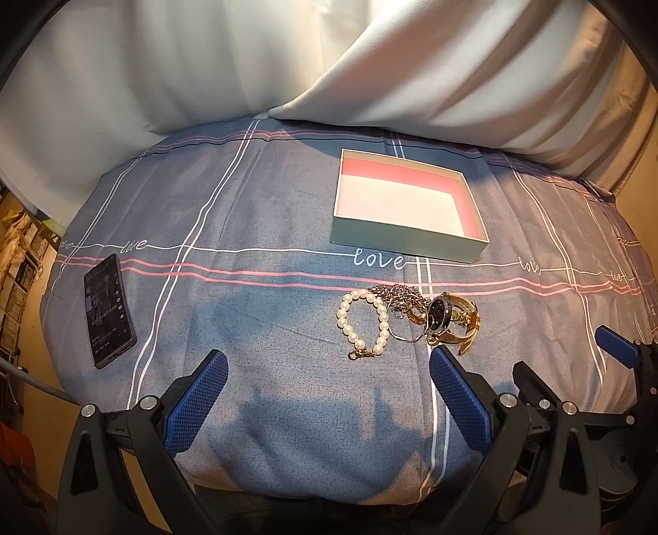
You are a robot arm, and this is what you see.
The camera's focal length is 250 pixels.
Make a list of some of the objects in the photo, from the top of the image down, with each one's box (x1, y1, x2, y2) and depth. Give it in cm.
1. open cardboard box: [330, 149, 489, 263]; 35.8 cm
2. white pearl bracelet: [336, 288, 390, 360]; 23.1 cm

